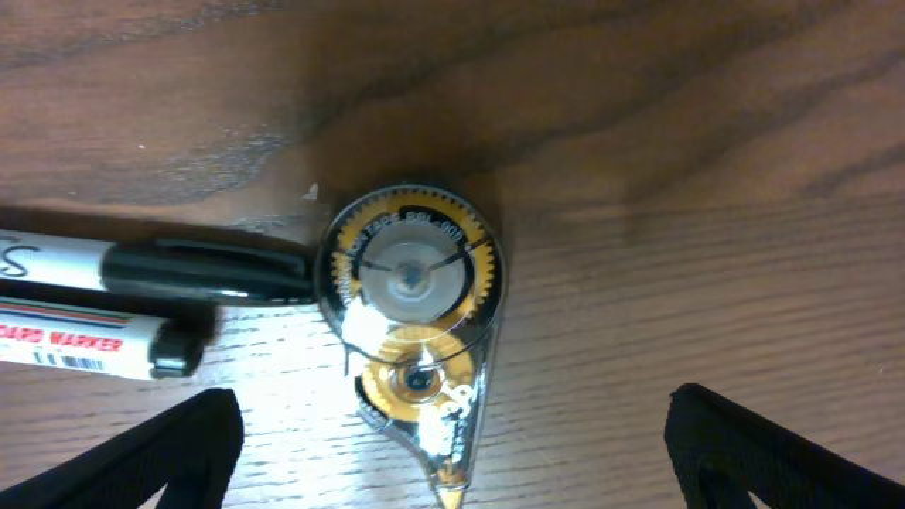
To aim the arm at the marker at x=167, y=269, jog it 6.9 cm left and 2.1 cm up.
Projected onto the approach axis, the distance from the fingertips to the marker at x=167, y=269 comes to 2.7 cm.
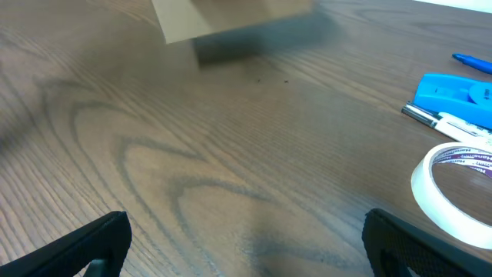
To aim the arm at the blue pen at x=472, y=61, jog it 31.2 cm right and 2.4 cm up.
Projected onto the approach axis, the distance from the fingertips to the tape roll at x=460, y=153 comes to 13.9 cm.
